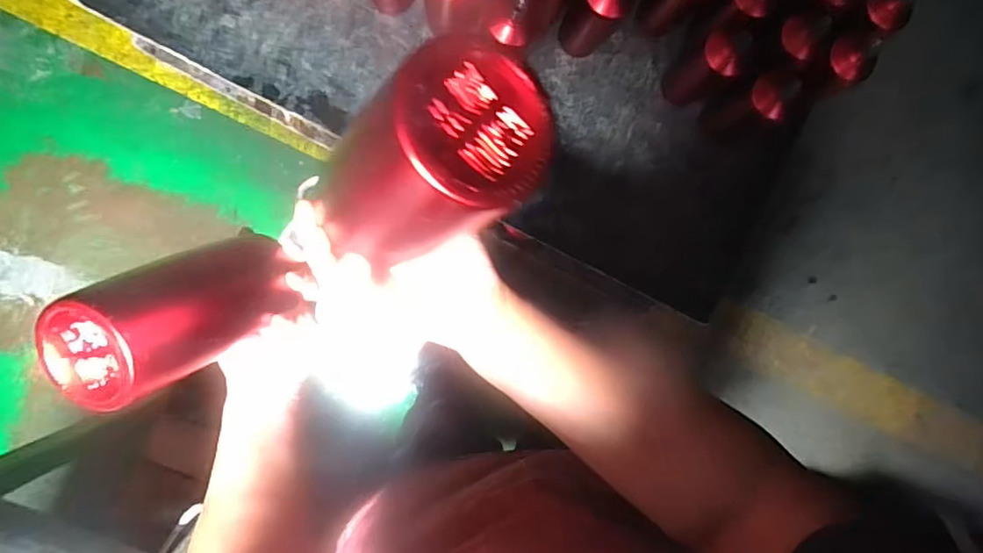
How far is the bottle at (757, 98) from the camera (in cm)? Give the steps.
Opposite edges: (707, 130), (801, 80)
True span ~ 17.6 cm
Span in the image = sqrt((801 - 707)**2 + (130 - 80)**2) = 106 px
Focal length ~ 540 px
Distance from the camera = focal length * true span / span in the image = 540 * 17.6 / 106 = 89.7 cm
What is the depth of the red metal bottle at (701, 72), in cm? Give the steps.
Opposite edges: (662, 94), (736, 46)
True span ~ 14.5 cm
Span in the image = sqrt((736 - 662)**2 + (94 - 46)**2) = 88 px
Distance from the camera = focal length * true span / span in the image = 540 * 14.5 / 88 = 89.0 cm
